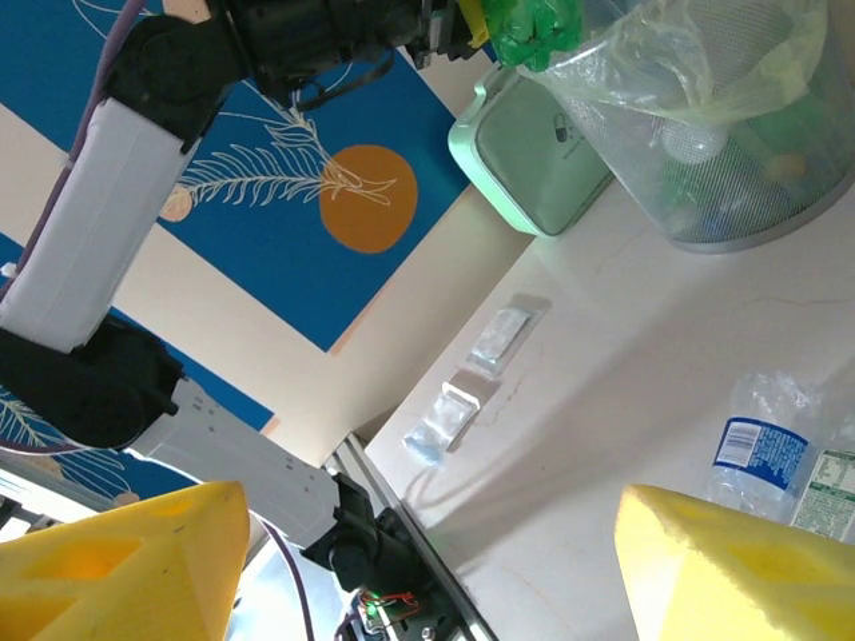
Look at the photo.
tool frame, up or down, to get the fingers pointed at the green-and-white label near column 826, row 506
down
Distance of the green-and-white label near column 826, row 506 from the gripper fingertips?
340 millimeters
